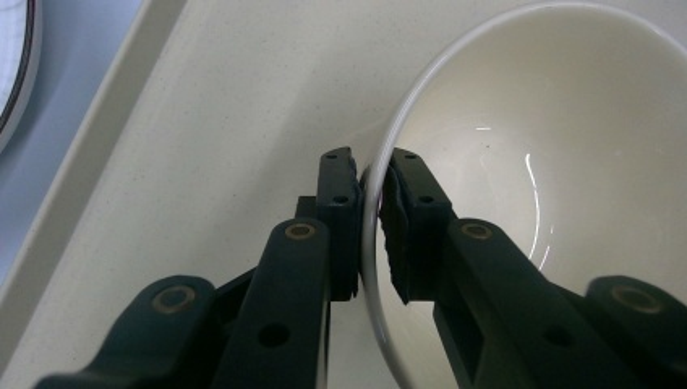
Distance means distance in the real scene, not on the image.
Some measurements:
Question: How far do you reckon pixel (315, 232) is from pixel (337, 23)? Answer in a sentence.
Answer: Taking depth into account, pixel (315, 232) and pixel (337, 23) are 10.6 cm apart.

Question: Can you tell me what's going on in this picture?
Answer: A dark two-fingered gripper has its fingers on either side of the rim of an off-white bowl, which sits on a pale surface with a raised edge.

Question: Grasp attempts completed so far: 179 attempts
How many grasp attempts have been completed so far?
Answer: 179 attempts

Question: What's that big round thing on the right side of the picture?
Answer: It is a glossy off-white bowl.

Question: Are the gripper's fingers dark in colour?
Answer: Yes, the gripper's fingers are dark.

